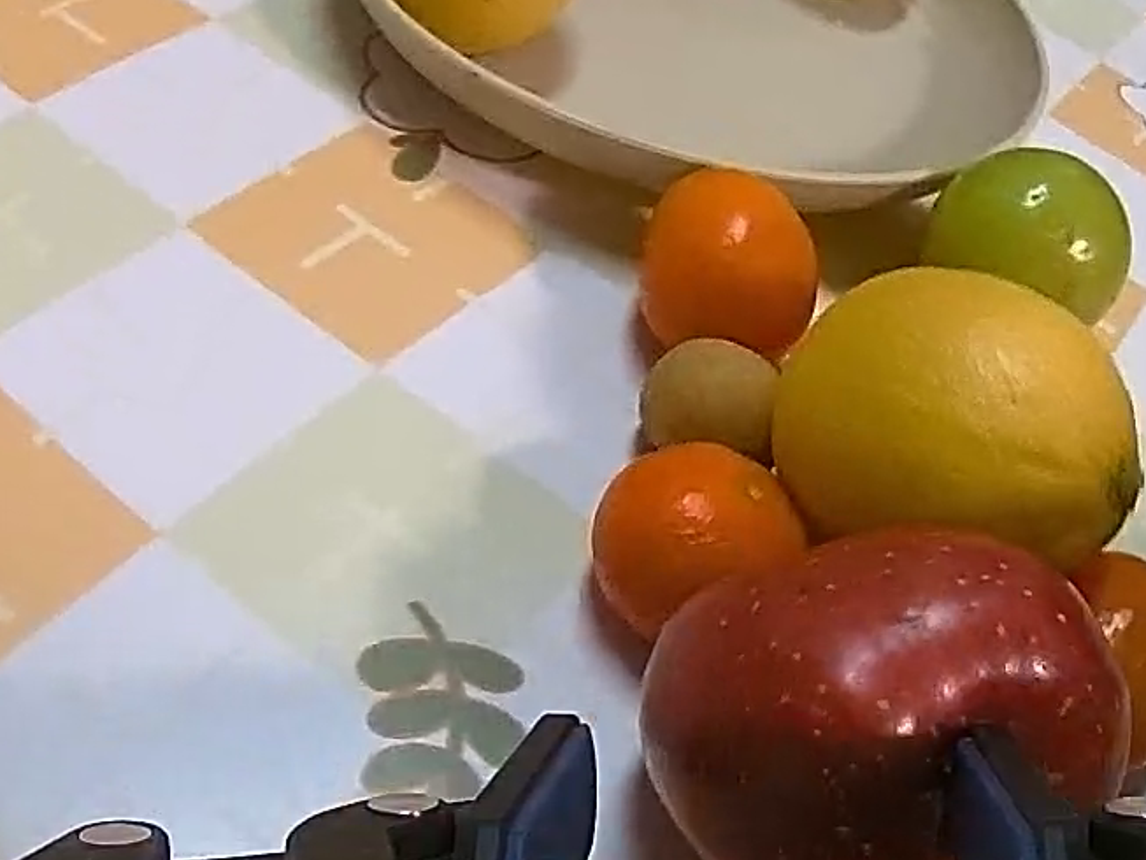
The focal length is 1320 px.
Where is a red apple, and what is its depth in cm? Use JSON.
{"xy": [808, 697], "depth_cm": 15.0}
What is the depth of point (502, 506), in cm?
22.8
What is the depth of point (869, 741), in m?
0.147
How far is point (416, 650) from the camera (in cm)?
20.4
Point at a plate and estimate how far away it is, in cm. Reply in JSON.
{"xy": [681, 57], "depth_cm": 33.1}
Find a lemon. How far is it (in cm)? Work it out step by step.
Location: (945, 397)
Edges: (779, 387), (1135, 435)
Apparent span = √((1135 − 779)² + (435 − 387)²) = 359 px
Real span ≈ 6.0 cm
Depth = focal length × real span / apparent span = 1320 × 6.0 / 359 = 22.1 cm
